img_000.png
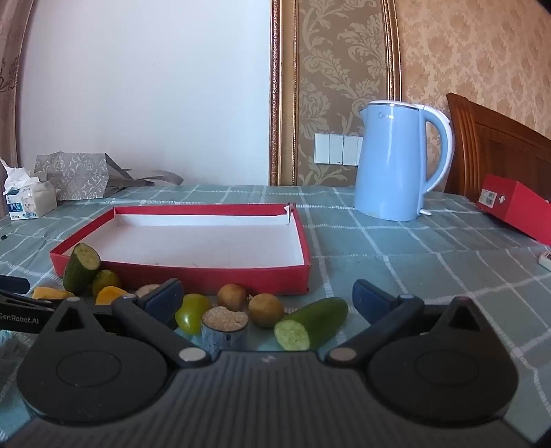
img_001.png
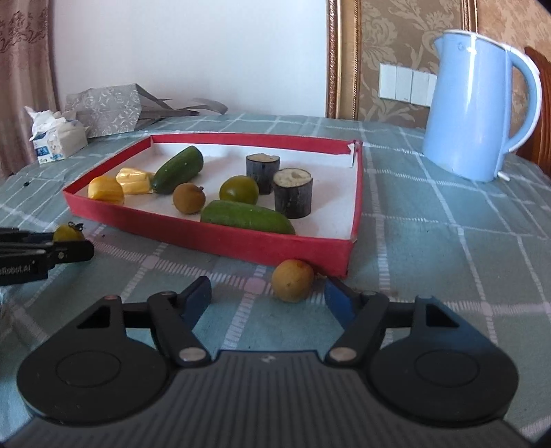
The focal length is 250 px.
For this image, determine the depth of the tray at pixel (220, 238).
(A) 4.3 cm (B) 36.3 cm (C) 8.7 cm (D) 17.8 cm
(D) 17.8 cm

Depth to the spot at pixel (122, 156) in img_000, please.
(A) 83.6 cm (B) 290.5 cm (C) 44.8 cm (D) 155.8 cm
(A) 83.6 cm

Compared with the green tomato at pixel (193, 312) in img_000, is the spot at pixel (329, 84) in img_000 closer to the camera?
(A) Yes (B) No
(B) No

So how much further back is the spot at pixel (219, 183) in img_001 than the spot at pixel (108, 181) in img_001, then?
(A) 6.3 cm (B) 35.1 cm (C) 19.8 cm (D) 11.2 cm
(A) 6.3 cm

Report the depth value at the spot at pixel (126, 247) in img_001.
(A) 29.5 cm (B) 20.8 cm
(B) 20.8 cm

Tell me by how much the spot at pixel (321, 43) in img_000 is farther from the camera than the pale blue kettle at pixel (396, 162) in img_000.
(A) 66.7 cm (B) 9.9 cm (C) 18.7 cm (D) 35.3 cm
(C) 18.7 cm

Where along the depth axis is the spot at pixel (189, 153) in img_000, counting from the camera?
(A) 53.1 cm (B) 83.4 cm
(B) 83.4 cm

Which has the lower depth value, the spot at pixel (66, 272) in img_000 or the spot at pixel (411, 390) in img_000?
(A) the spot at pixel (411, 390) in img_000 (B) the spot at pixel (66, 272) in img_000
(A) the spot at pixel (411, 390) in img_000

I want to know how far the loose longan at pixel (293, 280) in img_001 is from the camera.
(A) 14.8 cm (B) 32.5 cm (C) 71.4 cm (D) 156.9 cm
(A) 14.8 cm

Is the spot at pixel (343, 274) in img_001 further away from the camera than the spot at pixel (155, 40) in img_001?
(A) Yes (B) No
(B) No

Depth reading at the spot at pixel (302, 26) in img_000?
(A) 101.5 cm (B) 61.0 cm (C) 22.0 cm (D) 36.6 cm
(B) 61.0 cm

